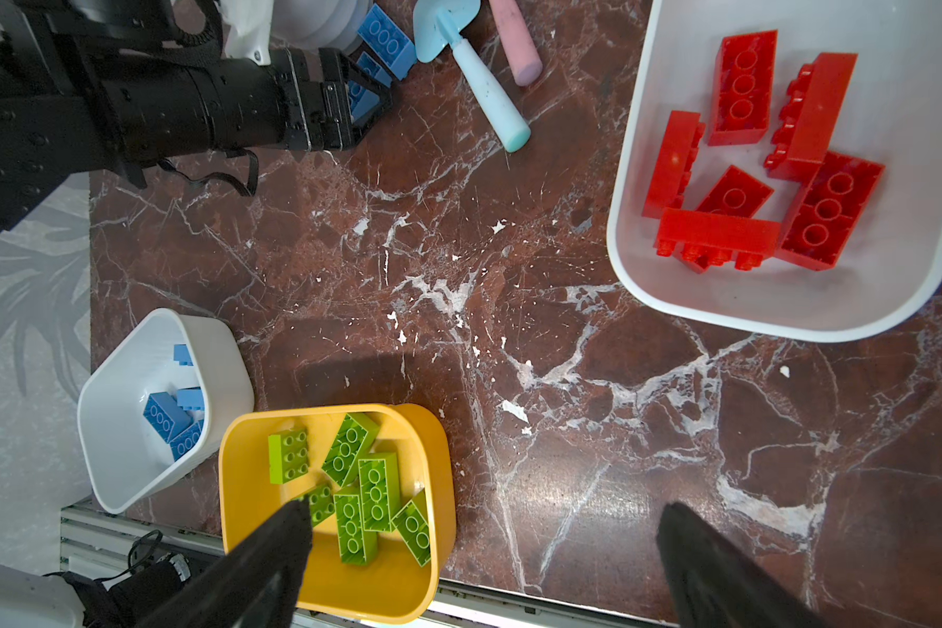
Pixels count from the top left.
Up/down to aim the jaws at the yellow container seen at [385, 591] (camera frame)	down
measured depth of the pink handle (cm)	30
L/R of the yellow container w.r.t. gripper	left
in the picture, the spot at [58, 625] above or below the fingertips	below
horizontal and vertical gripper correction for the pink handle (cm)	4 right, 15 up
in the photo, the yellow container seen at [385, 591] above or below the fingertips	below
